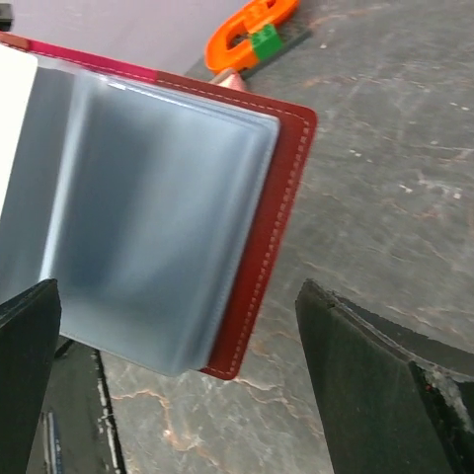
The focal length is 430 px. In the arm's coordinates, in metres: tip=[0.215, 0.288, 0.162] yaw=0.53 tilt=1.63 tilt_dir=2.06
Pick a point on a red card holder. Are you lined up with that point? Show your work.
Red card holder: at (296, 118)
Spot straight below the gripper: (178, 286)
Offset right in the picture ≈ 0.058 m
Offset up in the picture ≈ 0.034 m
Picture right, in the arm's axes = (cos(yaw), sin(yaw)) = (cos(0.53), sin(0.53)) = (0.863, 0.506)
Picture up, in the arm's axes = (-sin(yaw), cos(yaw)) = (-0.506, 0.863)
Move = offset right × picture right + offset up × picture up = 0.058 × (0.863, 0.506) + 0.034 × (-0.506, 0.863) = (0.033, 0.059) m
Goal = tip + move = (0.215, 0.288) + (0.033, 0.059) = (0.248, 0.347) m
Length of the move = √(0.033² + 0.059²) = 0.068 m
Lined up (within 0.02 m)? 0.068 ≥ 0.02, so no
